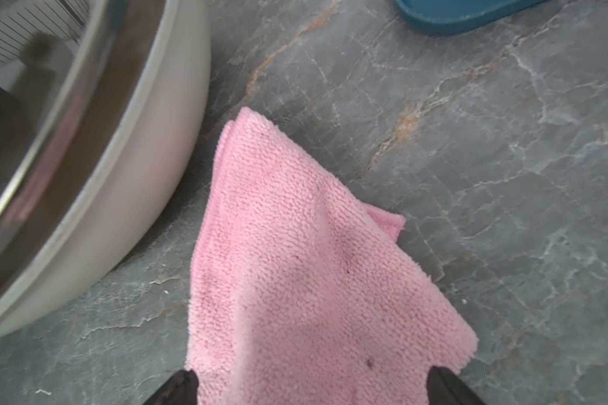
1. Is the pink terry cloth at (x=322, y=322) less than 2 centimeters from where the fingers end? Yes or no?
No.
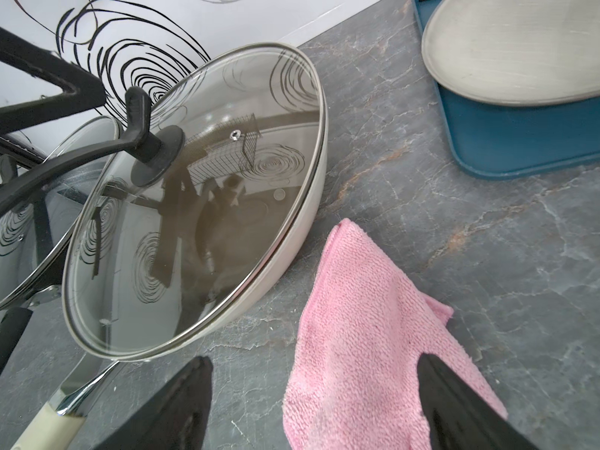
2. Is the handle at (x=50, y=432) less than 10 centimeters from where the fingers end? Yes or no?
No.
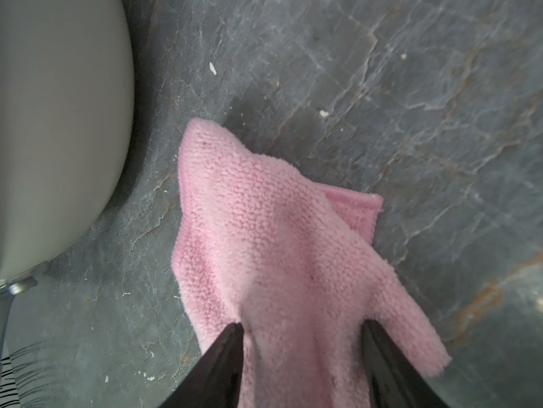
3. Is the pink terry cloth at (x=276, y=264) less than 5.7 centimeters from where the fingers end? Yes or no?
Yes.
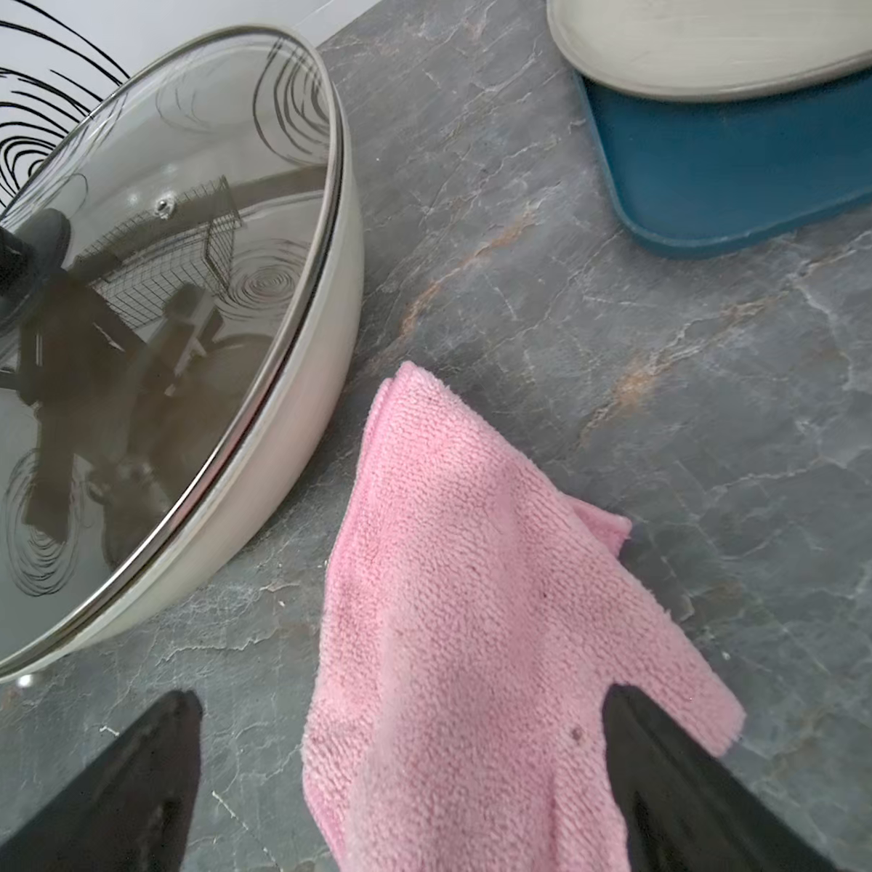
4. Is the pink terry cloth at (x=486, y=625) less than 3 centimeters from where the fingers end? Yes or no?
No.
